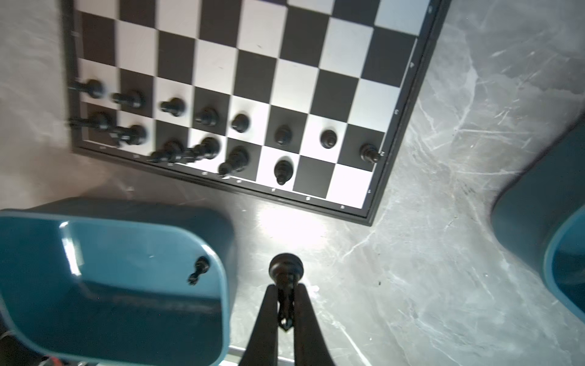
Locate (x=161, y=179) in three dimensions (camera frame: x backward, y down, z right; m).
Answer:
(-0.235, 0.002, -0.142)

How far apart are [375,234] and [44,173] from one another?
394 mm

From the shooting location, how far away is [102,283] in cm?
27.8

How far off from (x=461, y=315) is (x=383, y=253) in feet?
0.42

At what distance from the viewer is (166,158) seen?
0.19m

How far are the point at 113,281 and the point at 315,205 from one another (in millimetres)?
289

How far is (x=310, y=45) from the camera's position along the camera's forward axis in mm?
171

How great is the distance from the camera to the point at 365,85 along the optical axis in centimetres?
17.6

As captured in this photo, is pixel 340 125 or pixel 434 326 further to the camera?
pixel 434 326

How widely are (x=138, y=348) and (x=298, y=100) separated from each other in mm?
309

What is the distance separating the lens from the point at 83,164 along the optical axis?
238mm

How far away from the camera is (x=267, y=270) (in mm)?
256

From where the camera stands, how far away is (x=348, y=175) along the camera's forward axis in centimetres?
19.7

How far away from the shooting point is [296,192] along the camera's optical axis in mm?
205

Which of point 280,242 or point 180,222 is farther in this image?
point 280,242

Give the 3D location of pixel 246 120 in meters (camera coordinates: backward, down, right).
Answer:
(-0.188, -0.049, -0.035)

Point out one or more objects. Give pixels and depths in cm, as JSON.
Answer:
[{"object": "board", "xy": [335, 95], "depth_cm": 17.9}]
